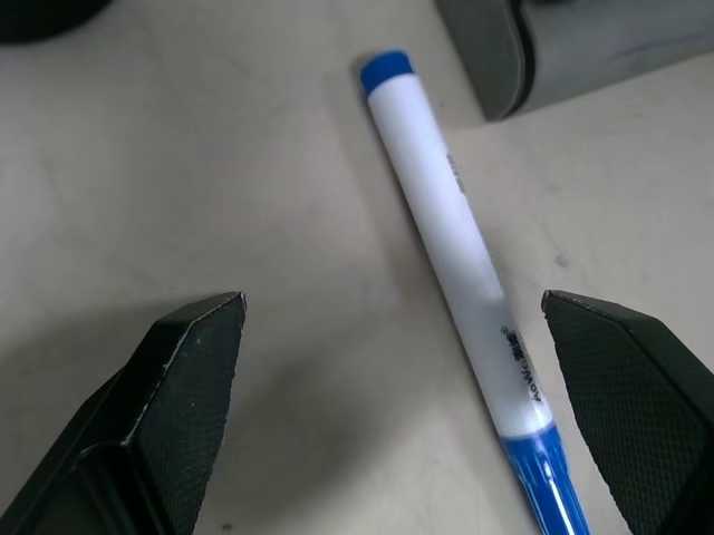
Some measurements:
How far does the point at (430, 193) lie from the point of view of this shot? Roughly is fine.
Roughly 11 cm.
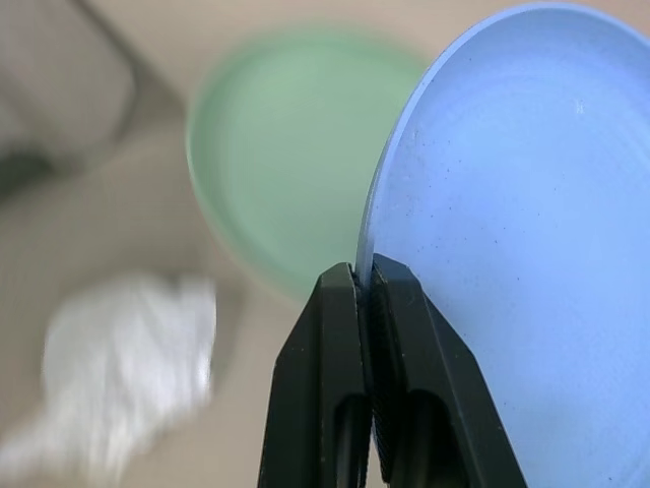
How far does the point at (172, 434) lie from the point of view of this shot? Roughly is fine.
Roughly 17 cm.
